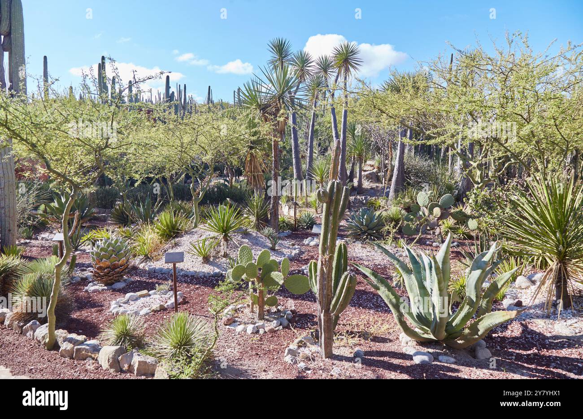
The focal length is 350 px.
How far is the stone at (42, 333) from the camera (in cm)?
401.6
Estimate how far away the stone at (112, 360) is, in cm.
341.6
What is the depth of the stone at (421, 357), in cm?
337.1
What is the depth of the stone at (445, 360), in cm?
338.9
